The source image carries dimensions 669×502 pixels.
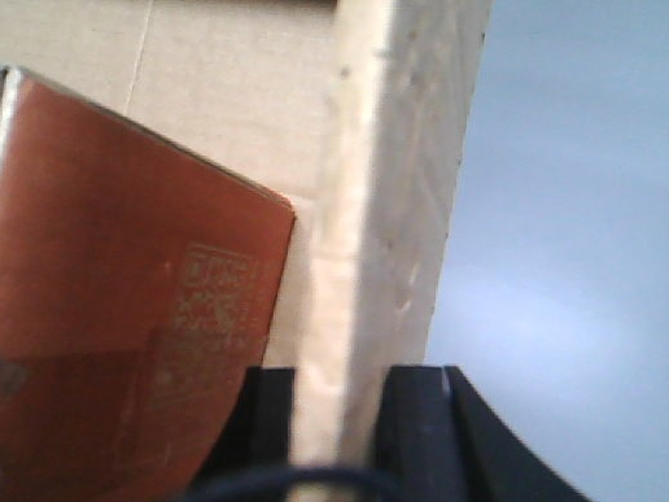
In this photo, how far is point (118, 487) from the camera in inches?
7.44

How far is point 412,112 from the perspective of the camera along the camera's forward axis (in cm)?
11.0

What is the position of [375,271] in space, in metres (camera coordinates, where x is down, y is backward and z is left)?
(0.003, -0.101, -0.006)

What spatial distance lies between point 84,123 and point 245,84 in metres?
0.144

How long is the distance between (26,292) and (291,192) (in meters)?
0.147

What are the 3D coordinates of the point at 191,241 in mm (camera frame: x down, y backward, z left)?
(-3, -196, 44)

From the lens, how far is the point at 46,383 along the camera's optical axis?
0.147 m

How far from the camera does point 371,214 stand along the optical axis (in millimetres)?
94

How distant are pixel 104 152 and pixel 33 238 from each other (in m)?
0.026

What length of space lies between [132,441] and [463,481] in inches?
5.15

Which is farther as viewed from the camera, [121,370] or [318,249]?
[121,370]

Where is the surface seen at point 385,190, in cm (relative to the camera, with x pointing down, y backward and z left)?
(-0.9, -9.9, -0.8)

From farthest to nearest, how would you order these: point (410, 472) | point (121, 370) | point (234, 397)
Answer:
point (234, 397) > point (121, 370) > point (410, 472)

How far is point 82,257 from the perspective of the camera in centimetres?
14.9

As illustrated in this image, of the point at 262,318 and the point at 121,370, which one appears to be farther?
the point at 262,318

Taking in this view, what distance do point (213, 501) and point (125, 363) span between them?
0.114 metres

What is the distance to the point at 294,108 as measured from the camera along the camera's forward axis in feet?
0.895

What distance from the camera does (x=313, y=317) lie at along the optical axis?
0.090 metres

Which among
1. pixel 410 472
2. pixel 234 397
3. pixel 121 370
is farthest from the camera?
pixel 234 397

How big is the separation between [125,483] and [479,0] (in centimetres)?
17.6

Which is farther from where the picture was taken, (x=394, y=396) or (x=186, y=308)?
(x=186, y=308)

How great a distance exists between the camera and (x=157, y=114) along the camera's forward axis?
28.5 centimetres

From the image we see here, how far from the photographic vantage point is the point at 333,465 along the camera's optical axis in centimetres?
8.5
